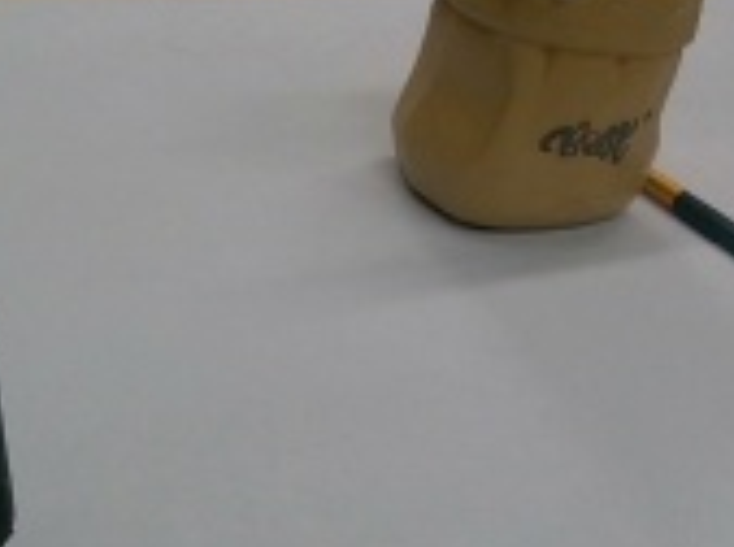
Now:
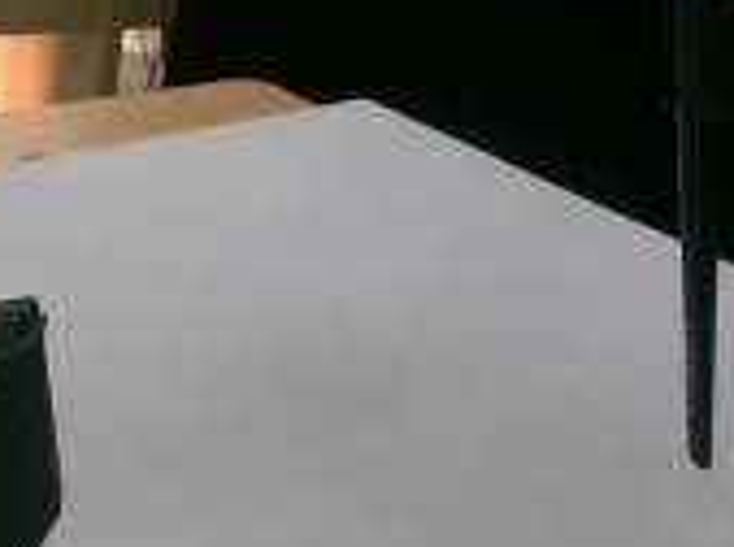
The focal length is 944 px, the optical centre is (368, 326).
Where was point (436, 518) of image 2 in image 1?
out of view
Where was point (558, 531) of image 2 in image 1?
out of view
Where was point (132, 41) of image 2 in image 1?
out of view
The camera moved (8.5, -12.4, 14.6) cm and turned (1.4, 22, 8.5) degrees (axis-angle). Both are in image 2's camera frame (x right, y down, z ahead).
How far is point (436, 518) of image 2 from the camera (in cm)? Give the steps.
Same point in image 1: out of view, so can't triangulate
Depth by eye ≈ 29.7 cm
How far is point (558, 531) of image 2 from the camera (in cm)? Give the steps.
Same point in image 1: out of view, so can't triangulate
Depth by eye ≈ 30.6 cm
